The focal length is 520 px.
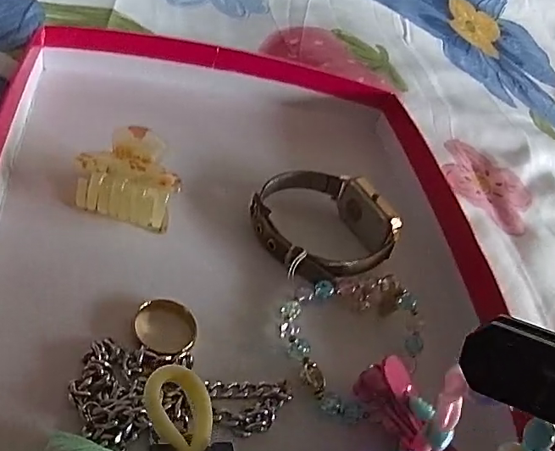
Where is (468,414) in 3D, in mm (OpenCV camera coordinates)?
(80, 73, 195)

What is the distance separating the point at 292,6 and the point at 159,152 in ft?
0.838

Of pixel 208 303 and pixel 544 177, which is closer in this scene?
pixel 208 303

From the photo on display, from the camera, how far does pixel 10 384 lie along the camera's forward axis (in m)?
0.144

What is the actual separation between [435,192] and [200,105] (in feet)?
0.432

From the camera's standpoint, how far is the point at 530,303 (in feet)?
0.905

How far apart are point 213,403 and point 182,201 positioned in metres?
0.094

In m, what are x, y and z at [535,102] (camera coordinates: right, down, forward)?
(0.288, -0.146, 0.523)

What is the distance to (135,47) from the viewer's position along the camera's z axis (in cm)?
27.2

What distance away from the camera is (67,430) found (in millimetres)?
141

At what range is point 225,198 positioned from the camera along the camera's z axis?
0.237 m

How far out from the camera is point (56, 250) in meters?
0.185

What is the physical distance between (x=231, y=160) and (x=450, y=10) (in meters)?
0.423

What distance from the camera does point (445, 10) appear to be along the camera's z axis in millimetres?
541

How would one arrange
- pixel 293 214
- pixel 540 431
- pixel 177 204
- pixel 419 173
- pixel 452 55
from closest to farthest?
1. pixel 540 431
2. pixel 177 204
3. pixel 293 214
4. pixel 419 173
5. pixel 452 55

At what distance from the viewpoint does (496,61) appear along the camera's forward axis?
1.761ft

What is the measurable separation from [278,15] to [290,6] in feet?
0.069

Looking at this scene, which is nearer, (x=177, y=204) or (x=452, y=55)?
(x=177, y=204)

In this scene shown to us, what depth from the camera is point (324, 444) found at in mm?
170

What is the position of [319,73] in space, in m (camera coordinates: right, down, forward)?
(0.027, -0.092, 0.307)

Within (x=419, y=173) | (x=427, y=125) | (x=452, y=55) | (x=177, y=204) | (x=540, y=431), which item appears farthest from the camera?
(x=452, y=55)

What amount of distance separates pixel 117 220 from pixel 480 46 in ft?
1.625

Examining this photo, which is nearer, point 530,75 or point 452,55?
point 452,55
